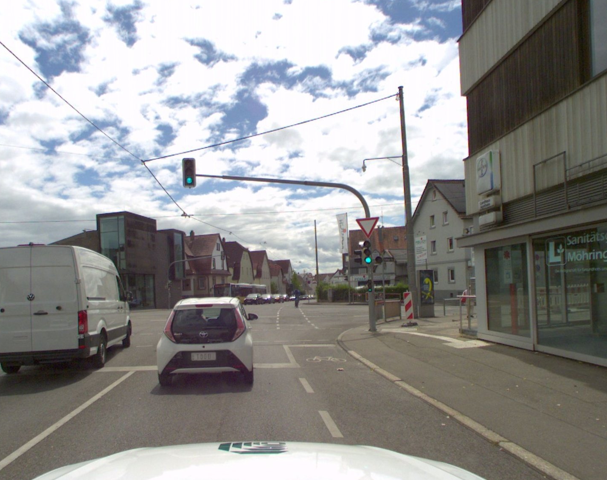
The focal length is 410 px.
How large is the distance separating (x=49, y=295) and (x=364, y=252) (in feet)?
245

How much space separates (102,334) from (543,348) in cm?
903

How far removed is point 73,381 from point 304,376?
4206 mm

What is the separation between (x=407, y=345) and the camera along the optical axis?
10429 millimetres

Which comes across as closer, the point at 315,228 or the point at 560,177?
the point at 560,177

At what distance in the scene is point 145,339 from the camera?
13.3 meters

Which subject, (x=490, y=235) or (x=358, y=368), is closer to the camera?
(x=358, y=368)

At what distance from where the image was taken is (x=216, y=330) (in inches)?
249

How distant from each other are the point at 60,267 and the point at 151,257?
38.6m

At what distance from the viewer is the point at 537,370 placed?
7231 millimetres

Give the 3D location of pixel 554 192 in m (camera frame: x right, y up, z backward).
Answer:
(4.46, 0.79, -8.36)

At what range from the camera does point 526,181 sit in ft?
29.5

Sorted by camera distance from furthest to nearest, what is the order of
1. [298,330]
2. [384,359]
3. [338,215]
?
[338,215], [298,330], [384,359]

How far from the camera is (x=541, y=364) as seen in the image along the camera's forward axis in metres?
7.68

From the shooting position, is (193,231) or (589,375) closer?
(589,375)

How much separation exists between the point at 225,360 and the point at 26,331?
148 inches

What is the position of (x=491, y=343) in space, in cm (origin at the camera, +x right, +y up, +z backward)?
(425, -241, -1005)

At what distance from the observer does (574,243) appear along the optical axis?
791 centimetres

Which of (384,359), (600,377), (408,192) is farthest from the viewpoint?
(408,192)

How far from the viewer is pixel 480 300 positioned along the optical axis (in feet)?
35.1

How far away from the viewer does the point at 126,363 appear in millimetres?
8482

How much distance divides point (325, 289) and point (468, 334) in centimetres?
3809

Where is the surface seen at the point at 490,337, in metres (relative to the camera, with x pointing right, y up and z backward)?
(4.32, -2.32, -10.27)
